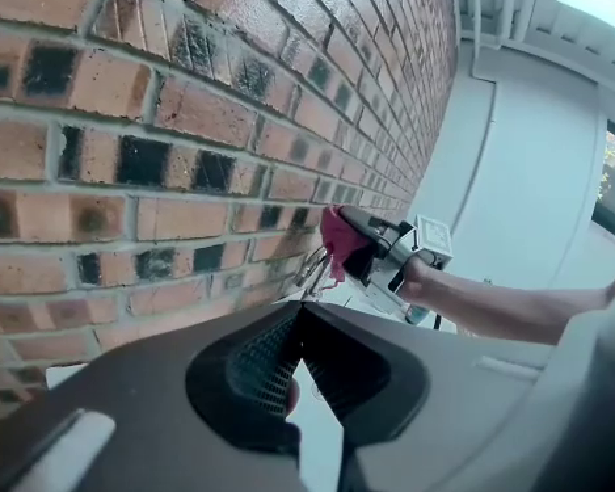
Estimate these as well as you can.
Q1. Depth reading at the cloth at (338, 240)?
A1. 32.0 centimeters, roughly.

Q2. what is distance of the chrome faucet at (314, 266) to the camera
A2. It's roughly 31.8 centimeters from the lens.

Q3. Are the camera and the surface at (420, 194) separated by more than 100 centimeters? (yes/no)
A3. yes

Q4. What's the distance from my viewpoint to the surface at (441, 176)?
A4. Around 134.5 centimeters.

Q5. Would you say the surface at (137, 185) or the surface at (387, 108) is farther from the camera?
A5. The surface at (387, 108).

Q6. what is distance of the surface at (180, 46) to the camera
A6. 9.6 centimeters or so.

Q7. Looking at this photo, what's the depth of the surface at (160, 314)?
A7. 23.9 centimeters, roughly.

